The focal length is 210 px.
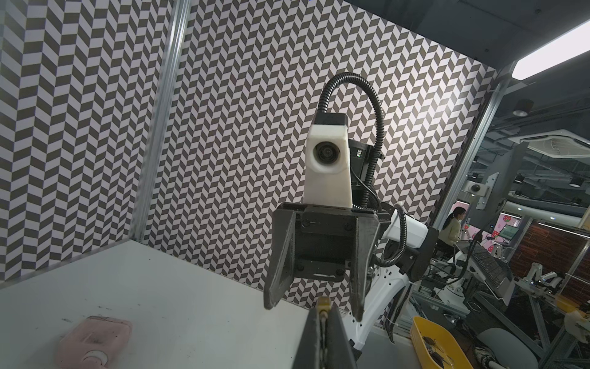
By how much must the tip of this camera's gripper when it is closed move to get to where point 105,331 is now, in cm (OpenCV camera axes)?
(-40.2, 17.4, 29.3)

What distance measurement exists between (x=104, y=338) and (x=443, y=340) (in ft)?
3.251

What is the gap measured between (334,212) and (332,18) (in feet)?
2.355

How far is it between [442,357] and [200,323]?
78.6 centimetres

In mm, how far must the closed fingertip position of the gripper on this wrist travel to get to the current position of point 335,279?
113

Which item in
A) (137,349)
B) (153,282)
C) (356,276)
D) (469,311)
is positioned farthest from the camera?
(469,311)

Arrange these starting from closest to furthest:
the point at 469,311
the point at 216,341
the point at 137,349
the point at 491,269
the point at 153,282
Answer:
the point at 137,349, the point at 216,341, the point at 153,282, the point at 491,269, the point at 469,311

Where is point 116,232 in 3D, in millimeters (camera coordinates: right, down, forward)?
(-686, 93, 696)

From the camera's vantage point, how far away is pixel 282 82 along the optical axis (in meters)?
0.688

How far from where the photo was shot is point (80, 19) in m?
0.447

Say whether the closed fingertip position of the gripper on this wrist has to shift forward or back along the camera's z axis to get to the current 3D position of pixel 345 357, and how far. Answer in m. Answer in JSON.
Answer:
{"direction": "back", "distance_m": 0.031}

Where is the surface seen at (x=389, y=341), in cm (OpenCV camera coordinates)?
(24.9, 46.0, 73.7)

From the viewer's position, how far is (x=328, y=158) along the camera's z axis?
17.5 centimetres

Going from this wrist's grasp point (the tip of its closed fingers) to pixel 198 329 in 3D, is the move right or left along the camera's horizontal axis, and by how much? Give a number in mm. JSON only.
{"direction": "left", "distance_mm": 303}

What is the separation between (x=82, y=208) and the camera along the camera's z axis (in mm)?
571

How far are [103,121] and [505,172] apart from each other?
1.110m

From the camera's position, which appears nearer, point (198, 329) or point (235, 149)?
point (198, 329)

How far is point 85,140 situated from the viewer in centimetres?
52.6

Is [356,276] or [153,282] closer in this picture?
[356,276]

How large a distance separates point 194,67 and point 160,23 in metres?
0.117

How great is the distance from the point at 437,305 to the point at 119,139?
1.520 meters

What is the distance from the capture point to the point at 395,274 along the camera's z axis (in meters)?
0.484

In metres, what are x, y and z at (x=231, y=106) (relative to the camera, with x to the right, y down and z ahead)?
(-0.296, -0.309, 0.705)

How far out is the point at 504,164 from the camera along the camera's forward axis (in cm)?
61.2

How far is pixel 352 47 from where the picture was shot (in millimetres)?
663

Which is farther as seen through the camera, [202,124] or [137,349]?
[202,124]

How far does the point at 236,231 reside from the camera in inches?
30.80
